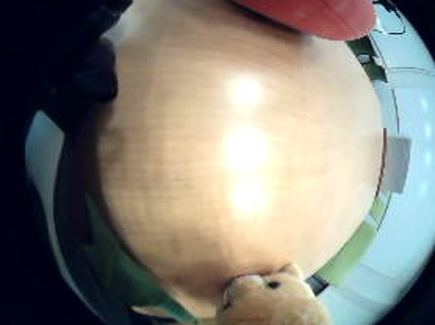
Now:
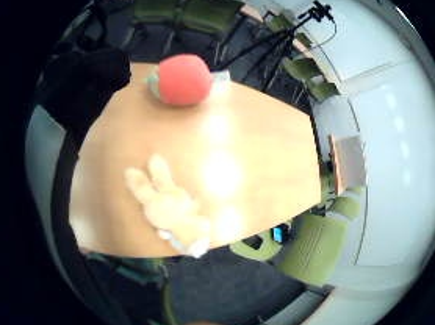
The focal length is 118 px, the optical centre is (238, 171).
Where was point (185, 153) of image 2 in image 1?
[306, 159]
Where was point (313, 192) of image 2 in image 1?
[371, 199]
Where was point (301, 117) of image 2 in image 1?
[378, 107]
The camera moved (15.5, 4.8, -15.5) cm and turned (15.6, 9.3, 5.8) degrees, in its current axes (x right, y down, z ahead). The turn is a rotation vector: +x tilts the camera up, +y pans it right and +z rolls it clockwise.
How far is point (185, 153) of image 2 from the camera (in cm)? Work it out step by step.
Same point in image 1: (306, 159)
Lens distortion: too large to triangulate
Depth ≈ 24.5 cm
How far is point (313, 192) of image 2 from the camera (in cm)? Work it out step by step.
Same point in image 1: (371, 199)
Lens distortion: too large to triangulate
Depth ≈ 51.3 cm
